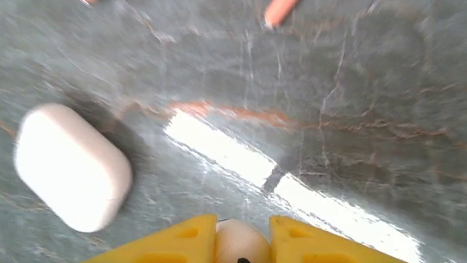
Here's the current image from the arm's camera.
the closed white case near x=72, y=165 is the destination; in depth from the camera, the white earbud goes farther
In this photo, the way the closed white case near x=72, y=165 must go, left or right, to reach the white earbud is right.
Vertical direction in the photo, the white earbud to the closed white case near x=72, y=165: up.
